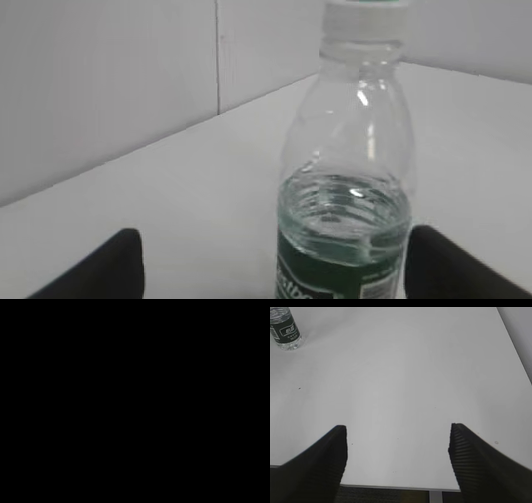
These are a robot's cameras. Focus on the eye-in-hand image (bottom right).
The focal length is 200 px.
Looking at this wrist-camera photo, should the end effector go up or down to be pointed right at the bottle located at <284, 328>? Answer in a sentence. In the camera picture, the jaws need to travel toward the bottle located at <284, 328> by going up.
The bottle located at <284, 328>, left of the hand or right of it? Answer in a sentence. Horizontally, the bottle located at <284, 328> is offset from the gripper to the left.
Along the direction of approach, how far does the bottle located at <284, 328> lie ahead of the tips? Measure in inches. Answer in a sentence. The along-axis distance from the fingertips to the bottle located at <284, 328> works out to 14.5 inches.
